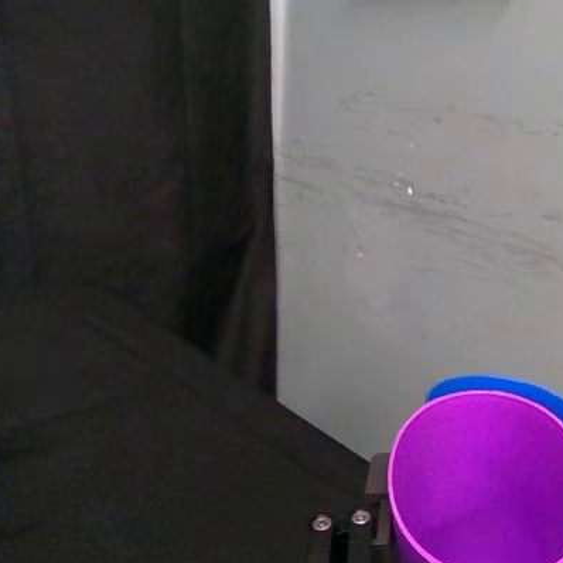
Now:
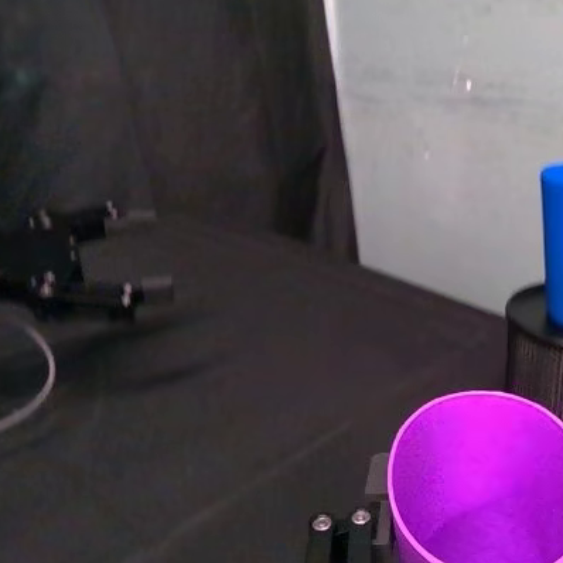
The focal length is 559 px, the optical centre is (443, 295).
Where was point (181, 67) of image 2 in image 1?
[92, 130]
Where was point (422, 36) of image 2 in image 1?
[367, 133]
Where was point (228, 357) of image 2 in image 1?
[30, 532]
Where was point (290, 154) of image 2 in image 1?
[211, 234]
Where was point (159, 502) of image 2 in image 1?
out of view
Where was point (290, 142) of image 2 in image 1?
[213, 220]
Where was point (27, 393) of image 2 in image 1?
out of view
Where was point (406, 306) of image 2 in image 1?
[291, 461]
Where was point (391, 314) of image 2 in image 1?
[268, 473]
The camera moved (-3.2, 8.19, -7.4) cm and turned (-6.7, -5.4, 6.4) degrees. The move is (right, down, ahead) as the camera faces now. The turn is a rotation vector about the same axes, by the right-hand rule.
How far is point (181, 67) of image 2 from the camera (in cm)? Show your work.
Same point in image 1: (92, 130)
Lens distortion: small
Corrected for the turn = (92, 130) rotated by (6.7, 5.4, -6.4) degrees = (131, 105)
Shift in x = 131 − 181 = -50 px
Pixels from centre = 131 − 443 = -312 px
Depth = (focal length × move right − pixels from centre × move ahead) ÷ shift = (559 × (-3.2) − (-312) × (-7.4)) ÷ (-50) = (-1788.8 − 2308.8) ÷ (-50) = -4097.6 ÷ (-50) = 82.0 cm
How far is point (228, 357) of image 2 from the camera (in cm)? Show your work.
Same point in image 1: (30, 532)
Lens distortion: small
Corrected for the turn = (30, 532) rotated by (6.7, 5.4, -6.4) degrees = (144, 484)
Shift in y = 484 − 357 = 127 px
Pixels from centre = 484 − 295 = 189 px
Depth = (focal length × move down − pixels from centre × move ahead) ÷ shift = (559 × 8.19 − 189 × (-7.4)) ÷ 127 = (4578.21 − (-1398.6)) ÷ 127 = 5976.81 ÷ 127 = 47.1 cm
